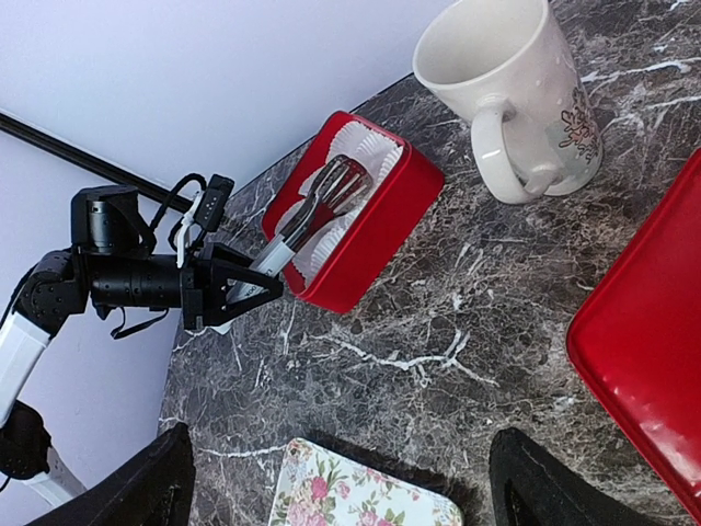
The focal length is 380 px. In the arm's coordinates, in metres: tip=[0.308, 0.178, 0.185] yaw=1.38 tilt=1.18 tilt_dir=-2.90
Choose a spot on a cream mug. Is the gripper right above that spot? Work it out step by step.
Cream mug: pixel (493, 57)
Going straight down, the gripper lands at: (541, 445)
Error right in the image ≈ 0.070 m, ignoring height (the point only appears left of the landing spot because of the viewpoint)
Error up in the image ≈ 0.230 m
Image right, in the arm's axes = (cos(yaw), sin(yaw)) = (cos(1.38), sin(1.38)) = (0.190, 0.982)
Image up, in the arm's axes = (-sin(yaw), cos(yaw)) = (-0.982, 0.190)
Move = error right × image right + error up × image up = 0.070 × (0.190, 0.982) + 0.230 × (-0.982, 0.190) = (-0.213, 0.112) m
New position = tip + move = (0.308, 0.178) + (-0.213, 0.112) = (0.095, 0.290) m
Length of the move = √((-0.213)² + 0.112²) = 0.241 m
Lined up (within 0.02 m)? 0.241 ≥ 0.02, so no
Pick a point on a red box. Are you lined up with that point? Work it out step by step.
Red box: pixel (395, 208)
Going straight down, the gripper lands at: (541, 445)
Error right in the image ≈ -0.077 m
Error up in the image ≈ 0.215 m
Image right, in the arm's axes = (cos(yaw), sin(yaw)) = (cos(1.38), sin(1.38)) = (0.190, 0.982)
Image up, in the arm's axes = (-sin(yaw), cos(yaw)) = (-0.982, 0.190)
Move = error right × image right + error up × image up = -0.077 × (0.190, 0.982) + 0.215 × (-0.982, 0.190) = (-0.226, -0.035) m
New position = tip + move = (0.308, 0.178) + (-0.226, -0.035) = (0.082, 0.143) m
Length of the move = √((-0.226)² + (-0.035)²) = 0.229 m
Lined up (within 0.02 m)? 0.229 ≥ 0.02, so no
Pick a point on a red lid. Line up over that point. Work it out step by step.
Red lid: pixel (633, 339)
Going straight down, the gripper lands at: (541, 445)
Error right in the image ≈ 0.074 m
Error up in the image ≈ 0.049 m
Image right, in the arm's axes = (cos(yaw), sin(yaw)) = (cos(1.38), sin(1.38)) = (0.190, 0.982)
Image up, in the arm's axes = (-sin(yaw), cos(yaw)) = (-0.982, 0.190)
Move = error right × image right + error up × image up = 0.074 × (0.190, 0.982) + 0.049 × (-0.982, 0.190) = (-0.034, 0.082) m
New position = tip + move = (0.308, 0.178) + (-0.034, 0.082) = (0.274, 0.260) m
Length of the move = √((-0.034)² + 0.082²) = 0.089 m
Lined up before moving (within 0.02 m)? 0.089 ≥ 0.02, so no
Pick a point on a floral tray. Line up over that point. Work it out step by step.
Floral tray: pixel (324, 488)
Going straight down, the gripper lands at: (541, 445)
Error right in the image ≈ -0.209 m
Error up in the image ≈ -0.021 m
Image right, in the arm's axes = (cos(yaw), sin(yaw)) = (cos(1.38), sin(1.38)) = (0.190, 0.982)
Image up, in the arm's axes = (-sin(yaw), cos(yaw)) = (-0.982, 0.190)
Move = error right × image right + error up × image up = -0.209 × (0.190, 0.982) + (-0.021) × (-0.982, 0.190) = (-0.019, -0.209) m
New position = tip + move = (0.308, 0.178) + (-0.019, -0.209) = (0.289, -0.031) m
Length of the move = √((-0.019)² + (-0.209)²) = 0.210 m
Lined up before moving (within 0.02 m)? 0.210 ≥ 0.02, so no
